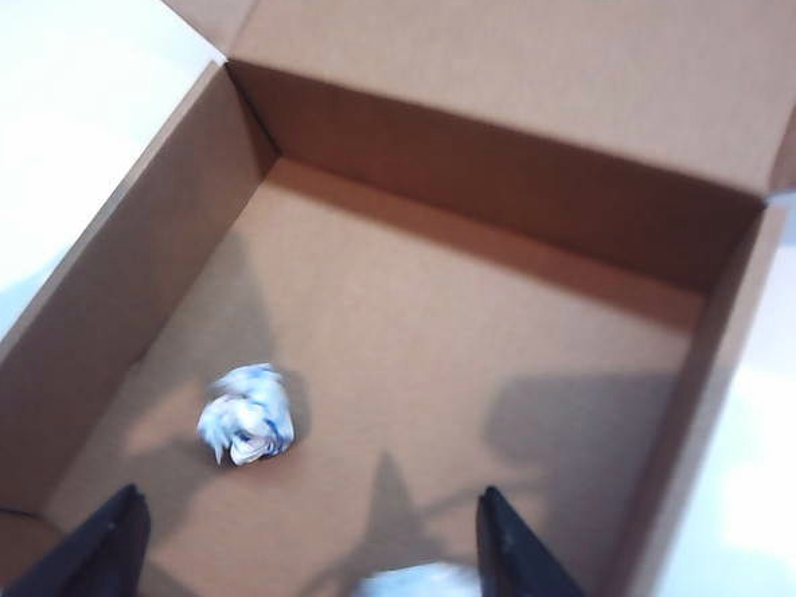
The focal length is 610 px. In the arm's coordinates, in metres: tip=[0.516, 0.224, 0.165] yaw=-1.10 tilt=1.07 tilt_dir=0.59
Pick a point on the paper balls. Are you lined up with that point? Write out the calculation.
Paper balls: at (246, 414)
Spot straight below the gripper: (420, 564)
Gap right in the image ≈ -0.060 m
Gap up in the image ≈ 0.046 m
Image right, in the arm's axes = (cos(yaw), sin(yaw)) = (cos(-1.10), sin(-1.10)) = (0.454, -0.891)
Image up, in the arm's axes = (-sin(yaw), cos(yaw)) = (0.891, 0.454)
Move = gap right * image right + gap up * image up = -0.060 * (0.454, -0.891) + 0.046 * (0.891, 0.454) = (0.014, 0.074) m
Target = tip + move = (0.516, 0.224) + (0.014, 0.074) = (0.530, 0.298) m
Distance to move = sqrt(0.014^2 + 0.074^2) = 0.075 m
Lined up (within 0.02 m)? 0.075 >= 0.02, so no
